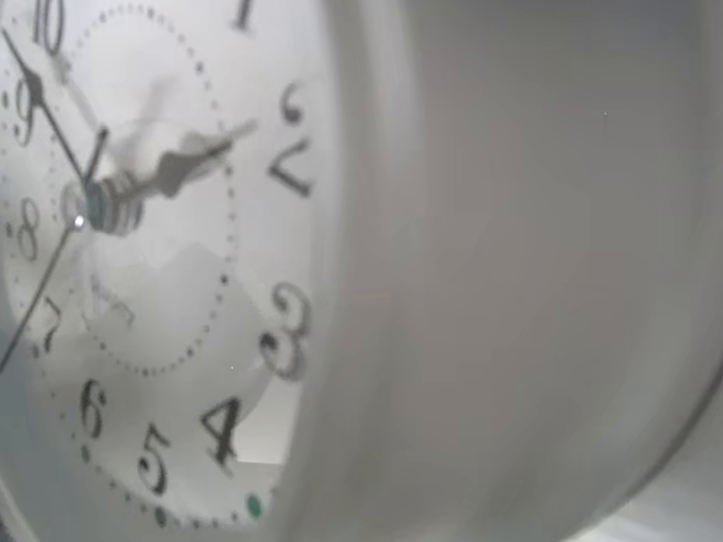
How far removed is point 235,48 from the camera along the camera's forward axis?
0.227 ft

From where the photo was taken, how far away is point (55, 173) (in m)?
0.098

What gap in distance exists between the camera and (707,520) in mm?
91

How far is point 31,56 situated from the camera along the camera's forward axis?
97 millimetres

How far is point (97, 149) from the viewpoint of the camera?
3.56 inches

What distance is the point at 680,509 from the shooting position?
0.093 meters

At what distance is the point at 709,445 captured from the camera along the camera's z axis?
90 mm

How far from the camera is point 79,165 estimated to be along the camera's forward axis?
9.4cm
